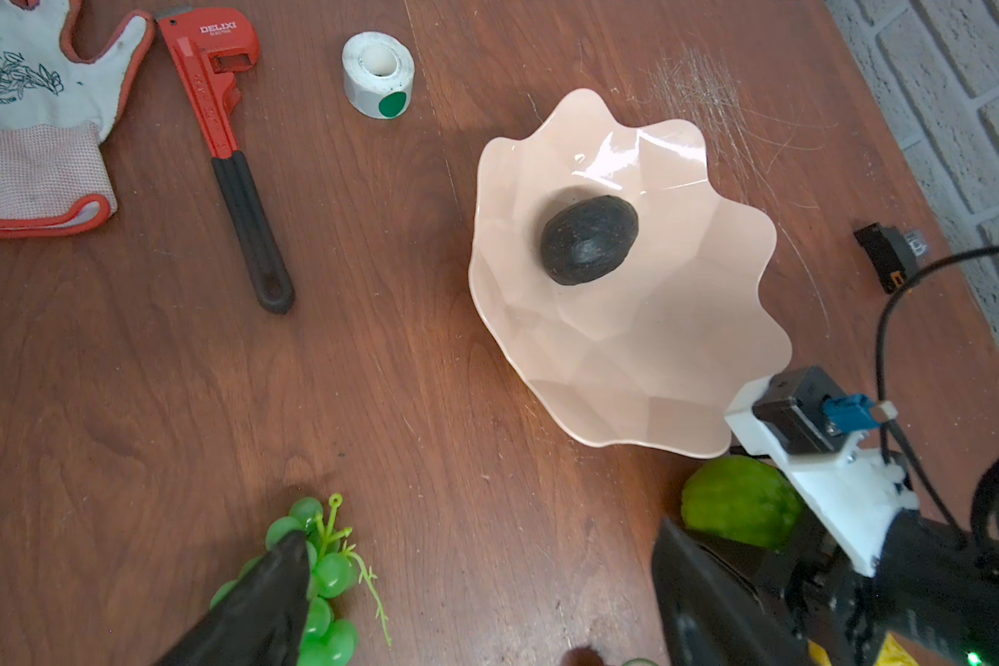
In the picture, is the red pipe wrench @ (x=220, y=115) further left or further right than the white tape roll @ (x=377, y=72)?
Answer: Left.
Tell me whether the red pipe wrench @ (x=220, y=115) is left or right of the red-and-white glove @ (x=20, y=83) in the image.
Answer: Right.
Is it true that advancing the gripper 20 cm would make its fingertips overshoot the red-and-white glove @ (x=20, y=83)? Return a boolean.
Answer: False
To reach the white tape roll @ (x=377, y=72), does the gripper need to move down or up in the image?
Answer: Up.
